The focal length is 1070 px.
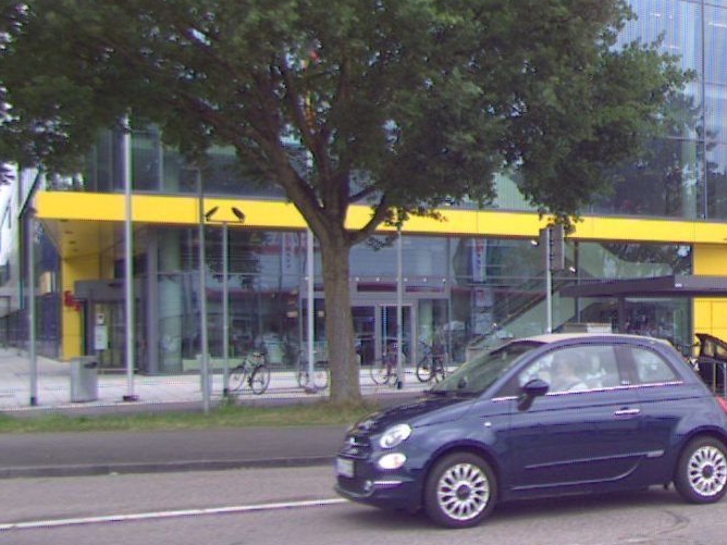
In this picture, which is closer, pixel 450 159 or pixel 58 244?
pixel 450 159

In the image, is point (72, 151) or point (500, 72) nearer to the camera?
point (500, 72)

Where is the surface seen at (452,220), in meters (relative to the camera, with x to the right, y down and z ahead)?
(3.05, -1.71, 36.55)

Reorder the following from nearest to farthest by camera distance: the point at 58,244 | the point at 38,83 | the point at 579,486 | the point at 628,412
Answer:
the point at 628,412 → the point at 579,486 → the point at 38,83 → the point at 58,244

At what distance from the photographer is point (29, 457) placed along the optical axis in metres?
13.5

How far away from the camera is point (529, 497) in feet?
30.0

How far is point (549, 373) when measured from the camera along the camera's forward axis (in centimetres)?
978

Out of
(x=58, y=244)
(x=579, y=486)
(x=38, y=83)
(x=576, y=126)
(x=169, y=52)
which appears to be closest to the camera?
(x=579, y=486)

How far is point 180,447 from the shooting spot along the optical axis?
14.1 m

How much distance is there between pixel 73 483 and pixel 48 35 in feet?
23.3

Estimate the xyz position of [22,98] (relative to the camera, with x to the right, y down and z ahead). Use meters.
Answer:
(-4.51, -2.28, 16.50)

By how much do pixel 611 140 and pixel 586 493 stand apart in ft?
37.7

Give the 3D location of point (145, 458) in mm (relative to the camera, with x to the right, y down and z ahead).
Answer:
(-2472, 2141, 13661)

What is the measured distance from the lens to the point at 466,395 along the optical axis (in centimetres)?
851

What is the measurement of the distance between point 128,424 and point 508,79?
23.7ft

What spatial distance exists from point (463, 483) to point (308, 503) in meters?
1.76

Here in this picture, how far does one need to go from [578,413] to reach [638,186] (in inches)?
1772

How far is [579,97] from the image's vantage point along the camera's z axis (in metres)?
19.8

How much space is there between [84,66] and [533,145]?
6.80 metres

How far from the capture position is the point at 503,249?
57.8 metres

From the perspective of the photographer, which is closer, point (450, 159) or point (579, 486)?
point (579, 486)

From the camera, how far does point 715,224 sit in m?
39.9

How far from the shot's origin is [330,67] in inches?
833
